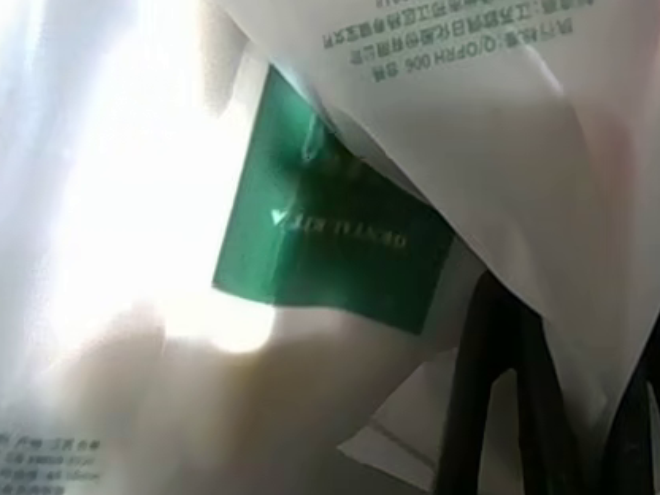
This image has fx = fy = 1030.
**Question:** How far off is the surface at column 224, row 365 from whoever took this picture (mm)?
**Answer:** 137 mm

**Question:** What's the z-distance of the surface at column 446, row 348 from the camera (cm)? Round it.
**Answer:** 13 cm

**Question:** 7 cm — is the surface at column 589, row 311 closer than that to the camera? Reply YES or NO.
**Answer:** NO

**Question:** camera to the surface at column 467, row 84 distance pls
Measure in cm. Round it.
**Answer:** 11 cm

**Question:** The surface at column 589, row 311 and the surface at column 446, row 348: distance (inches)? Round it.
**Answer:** 1 in

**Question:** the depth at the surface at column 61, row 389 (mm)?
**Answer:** 130 mm

